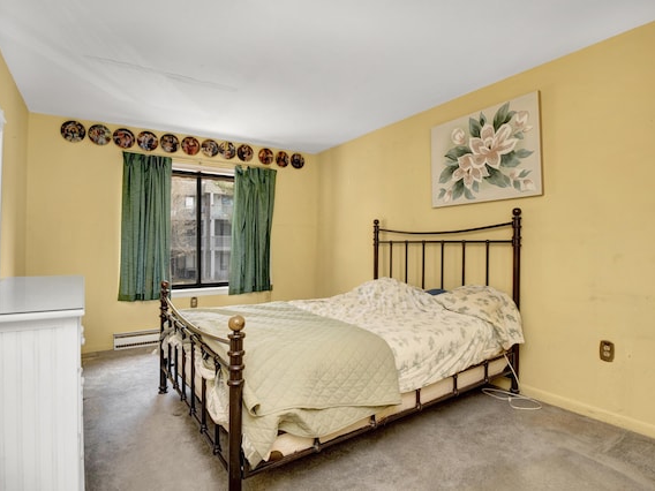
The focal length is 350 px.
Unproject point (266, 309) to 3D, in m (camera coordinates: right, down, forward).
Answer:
(-0.48, 0.51, 2.79)

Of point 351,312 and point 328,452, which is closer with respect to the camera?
point 328,452

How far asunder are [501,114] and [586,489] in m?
2.43

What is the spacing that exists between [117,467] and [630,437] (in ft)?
9.39

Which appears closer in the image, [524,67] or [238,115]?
[524,67]

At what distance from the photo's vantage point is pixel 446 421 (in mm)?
2272

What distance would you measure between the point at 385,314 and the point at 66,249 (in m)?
3.24

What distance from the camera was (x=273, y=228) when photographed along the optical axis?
474 cm

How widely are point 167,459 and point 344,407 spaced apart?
100cm

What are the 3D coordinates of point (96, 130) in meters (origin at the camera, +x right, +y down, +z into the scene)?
(-2.40, -1.19, 3.66)

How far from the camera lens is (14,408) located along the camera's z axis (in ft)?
3.80

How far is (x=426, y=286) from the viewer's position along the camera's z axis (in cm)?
336

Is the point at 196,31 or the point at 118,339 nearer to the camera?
the point at 196,31

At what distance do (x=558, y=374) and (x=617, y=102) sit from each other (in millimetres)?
1832

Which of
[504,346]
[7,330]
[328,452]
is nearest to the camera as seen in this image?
[7,330]

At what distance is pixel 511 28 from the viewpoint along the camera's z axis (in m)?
2.10

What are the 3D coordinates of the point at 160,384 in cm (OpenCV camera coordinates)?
(-127, 106, 268)

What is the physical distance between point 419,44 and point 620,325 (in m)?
2.18

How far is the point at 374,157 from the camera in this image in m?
4.01

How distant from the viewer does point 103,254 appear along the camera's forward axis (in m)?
3.72

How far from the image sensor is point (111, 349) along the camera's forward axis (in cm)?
370

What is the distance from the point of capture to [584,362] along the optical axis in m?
2.33

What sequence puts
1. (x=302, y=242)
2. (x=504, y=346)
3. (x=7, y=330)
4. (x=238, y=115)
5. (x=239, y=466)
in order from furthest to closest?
(x=302, y=242)
(x=238, y=115)
(x=504, y=346)
(x=239, y=466)
(x=7, y=330)
